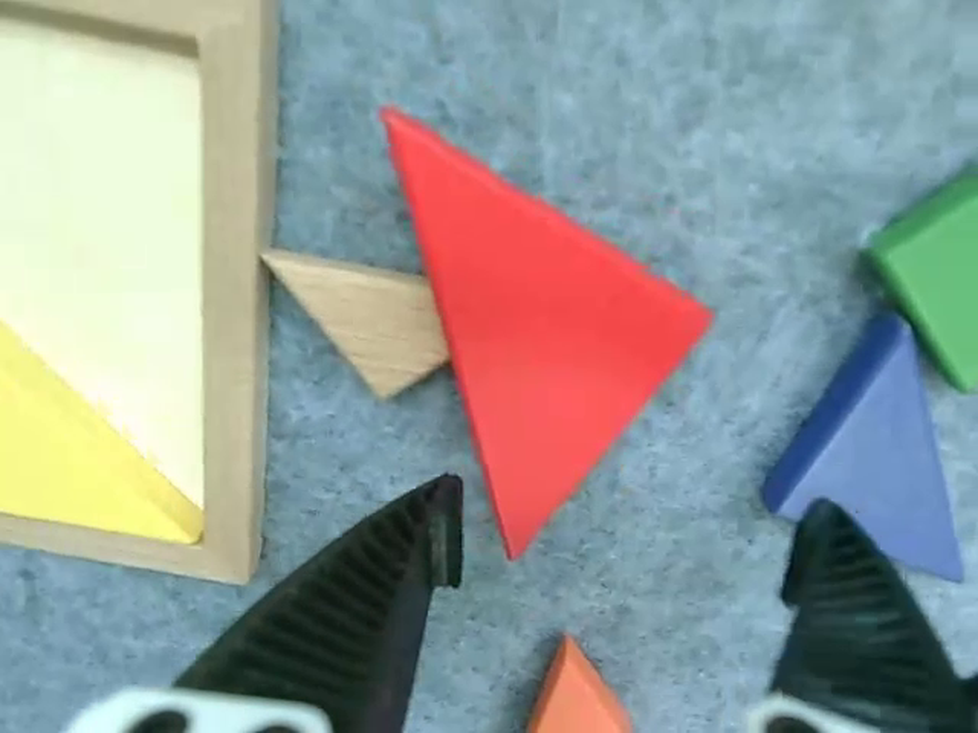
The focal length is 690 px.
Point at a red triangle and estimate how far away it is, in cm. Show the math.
Pixel: (566, 335)
Edge pixels: (447, 334), (652, 275)
Size in pixels = √((652 − 447)² + (334 − 275)²) = 213 px
True size ≈ 3.6 cm
Depth = focal length × true size ÷ size in pixels = 690 × 3.6 ÷ 213 = 11.7 cm
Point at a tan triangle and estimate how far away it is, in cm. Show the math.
Pixel: (378, 313)
Edge pixels: (326, 332), (397, 272)
Size in pixels = √((397 − 326)² + (332 − 272)²) = 93 px
True size ≈ 1.7 cm
Depth = focal length × true size ÷ size in pixels = 690 × 1.7 ÷ 93 = 12.6 cm
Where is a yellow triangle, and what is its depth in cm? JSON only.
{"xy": [69, 469], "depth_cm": 14.1}
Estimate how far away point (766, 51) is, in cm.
11.3
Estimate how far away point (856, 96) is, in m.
0.12
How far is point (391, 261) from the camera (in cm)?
13.0
